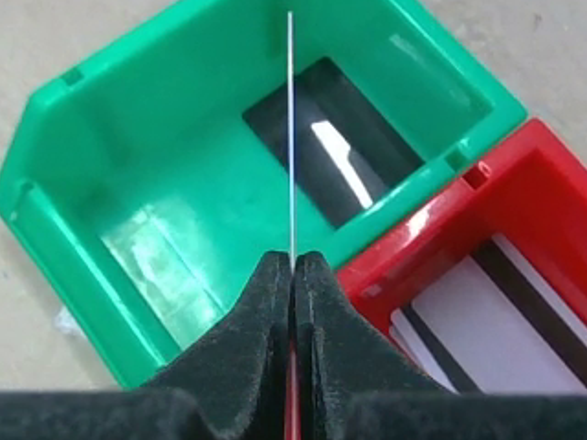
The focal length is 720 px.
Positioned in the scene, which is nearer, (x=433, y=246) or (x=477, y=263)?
(x=433, y=246)

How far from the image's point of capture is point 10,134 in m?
0.342

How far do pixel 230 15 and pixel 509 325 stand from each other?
17.4 cm

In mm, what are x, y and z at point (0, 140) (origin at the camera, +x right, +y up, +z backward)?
(-139, 38, -341)

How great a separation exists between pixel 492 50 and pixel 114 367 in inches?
9.25

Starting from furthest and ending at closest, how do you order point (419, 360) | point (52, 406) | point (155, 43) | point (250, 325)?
point (419, 360)
point (155, 43)
point (250, 325)
point (52, 406)

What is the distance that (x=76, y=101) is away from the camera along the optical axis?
0.879 feet

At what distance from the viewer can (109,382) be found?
1.012ft

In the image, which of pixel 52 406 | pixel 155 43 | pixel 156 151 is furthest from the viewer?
pixel 156 151

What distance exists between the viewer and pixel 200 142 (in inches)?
13.39

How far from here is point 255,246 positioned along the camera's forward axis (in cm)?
32.6

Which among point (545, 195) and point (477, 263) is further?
point (477, 263)

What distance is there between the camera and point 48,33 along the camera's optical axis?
0.359 m

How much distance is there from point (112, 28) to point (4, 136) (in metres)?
0.076

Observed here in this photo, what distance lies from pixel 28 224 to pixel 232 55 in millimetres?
110

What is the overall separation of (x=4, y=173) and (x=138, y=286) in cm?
7.5

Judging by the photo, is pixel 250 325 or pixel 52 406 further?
pixel 250 325

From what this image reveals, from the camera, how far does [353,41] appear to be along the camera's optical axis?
0.319 metres

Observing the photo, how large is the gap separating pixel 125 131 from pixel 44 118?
46 millimetres

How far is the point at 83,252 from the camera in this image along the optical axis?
280mm

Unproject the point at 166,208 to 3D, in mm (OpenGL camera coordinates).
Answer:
(-59, 6, -331)

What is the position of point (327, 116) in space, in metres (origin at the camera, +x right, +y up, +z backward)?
(0.016, 0.050, -0.343)

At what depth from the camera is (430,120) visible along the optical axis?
31.0 cm
